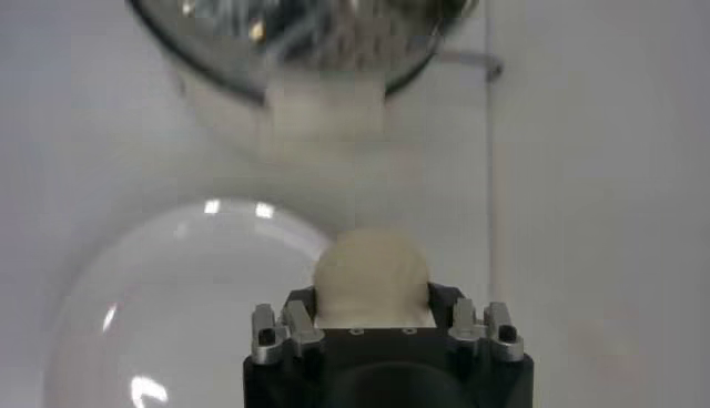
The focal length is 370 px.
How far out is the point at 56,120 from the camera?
37.6 cm

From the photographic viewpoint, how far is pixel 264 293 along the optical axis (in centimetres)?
40.5

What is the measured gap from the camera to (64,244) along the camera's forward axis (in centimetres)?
36.3

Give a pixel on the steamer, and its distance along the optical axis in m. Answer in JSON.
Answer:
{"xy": [298, 33], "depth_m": 0.226}

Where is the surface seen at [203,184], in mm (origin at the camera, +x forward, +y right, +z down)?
(407, -172, -29)

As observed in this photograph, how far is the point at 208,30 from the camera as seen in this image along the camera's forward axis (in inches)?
8.88

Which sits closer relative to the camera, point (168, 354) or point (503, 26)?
point (168, 354)

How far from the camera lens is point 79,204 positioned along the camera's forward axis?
0.371 metres

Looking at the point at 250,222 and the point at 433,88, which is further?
the point at 433,88

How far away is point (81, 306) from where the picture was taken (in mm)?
351

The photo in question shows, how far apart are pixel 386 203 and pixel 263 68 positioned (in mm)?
262

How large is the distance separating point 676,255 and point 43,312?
0.570m

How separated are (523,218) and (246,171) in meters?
0.342

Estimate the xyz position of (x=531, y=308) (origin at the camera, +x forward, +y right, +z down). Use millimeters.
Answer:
(434, 208, 117)

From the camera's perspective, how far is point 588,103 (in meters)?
0.382

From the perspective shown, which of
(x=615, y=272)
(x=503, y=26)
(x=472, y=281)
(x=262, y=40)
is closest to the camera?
(x=262, y=40)

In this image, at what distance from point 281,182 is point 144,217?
14.9cm

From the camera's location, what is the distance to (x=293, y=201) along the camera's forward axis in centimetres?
43.2
